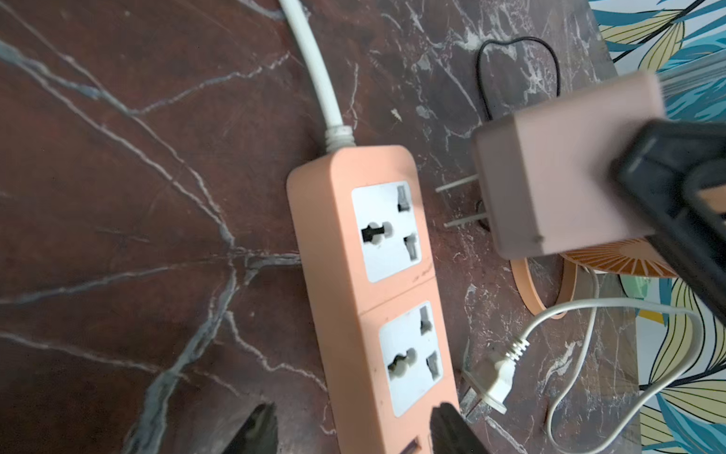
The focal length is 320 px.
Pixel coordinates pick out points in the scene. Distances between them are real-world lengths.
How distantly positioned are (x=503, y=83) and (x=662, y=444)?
2.188 feet

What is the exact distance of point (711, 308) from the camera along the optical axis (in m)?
0.085

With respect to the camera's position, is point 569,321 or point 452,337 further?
point 569,321

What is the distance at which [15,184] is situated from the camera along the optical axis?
79 mm

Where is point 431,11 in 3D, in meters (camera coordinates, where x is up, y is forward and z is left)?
(0.135, 0.219, -0.046)

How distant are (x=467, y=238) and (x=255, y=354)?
0.526 feet

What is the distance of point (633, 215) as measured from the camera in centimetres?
8.7

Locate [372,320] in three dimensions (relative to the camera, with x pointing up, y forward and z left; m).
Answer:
(-0.032, 0.116, -0.003)

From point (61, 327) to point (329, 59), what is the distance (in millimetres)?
140

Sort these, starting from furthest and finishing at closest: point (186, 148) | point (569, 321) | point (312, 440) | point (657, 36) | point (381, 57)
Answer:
1. point (657, 36)
2. point (569, 321)
3. point (381, 57)
4. point (312, 440)
5. point (186, 148)

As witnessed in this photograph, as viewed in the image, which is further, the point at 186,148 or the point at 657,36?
the point at 657,36

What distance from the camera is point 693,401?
1.785 ft

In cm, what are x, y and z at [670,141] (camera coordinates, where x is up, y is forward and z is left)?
(1.9, 7.8, -7.2)

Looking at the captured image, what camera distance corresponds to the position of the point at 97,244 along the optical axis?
89 millimetres

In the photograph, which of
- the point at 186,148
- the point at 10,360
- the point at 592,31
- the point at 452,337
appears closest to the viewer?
the point at 10,360

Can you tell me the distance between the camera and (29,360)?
0.077m

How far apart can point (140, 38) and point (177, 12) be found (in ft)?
0.056

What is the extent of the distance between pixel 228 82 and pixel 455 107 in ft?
0.530

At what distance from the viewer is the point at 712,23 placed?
585mm

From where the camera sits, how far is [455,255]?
212mm

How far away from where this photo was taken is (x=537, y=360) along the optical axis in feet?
0.934

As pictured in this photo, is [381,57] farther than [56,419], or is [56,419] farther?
[381,57]

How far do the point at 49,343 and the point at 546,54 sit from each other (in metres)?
0.462
